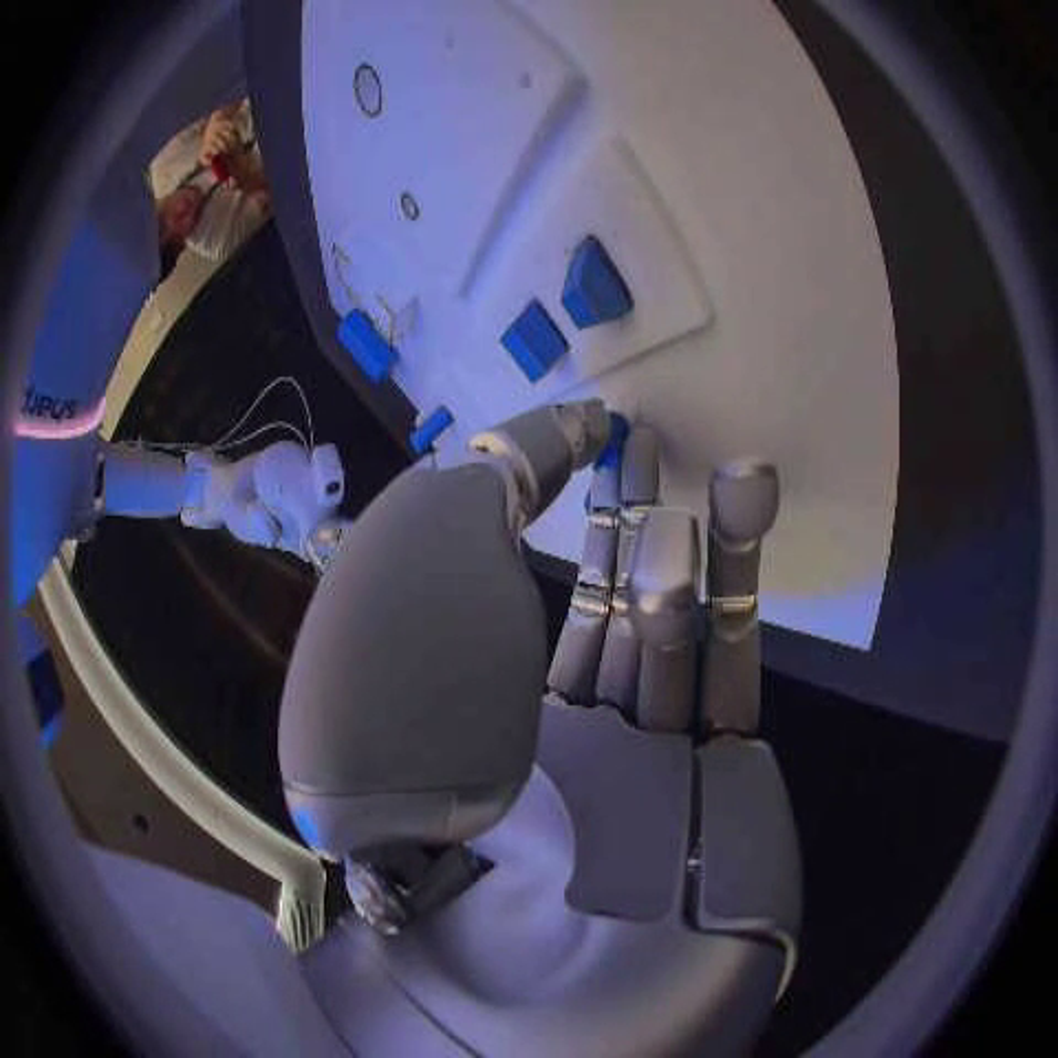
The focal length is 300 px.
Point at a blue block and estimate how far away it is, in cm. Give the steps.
Position in the image: (534, 340)
Edges: (517, 317), (552, 365)
Span in the image = sqrt((552 - 517)**2 + (365 - 317)**2) = 59 px
True span ~ 2.0 cm
Distance = focal length * true span / span in the image = 300 * 2.0 / 59 = 10.2 cm
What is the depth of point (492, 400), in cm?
19.5
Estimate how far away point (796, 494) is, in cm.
9.1
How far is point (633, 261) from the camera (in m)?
0.073
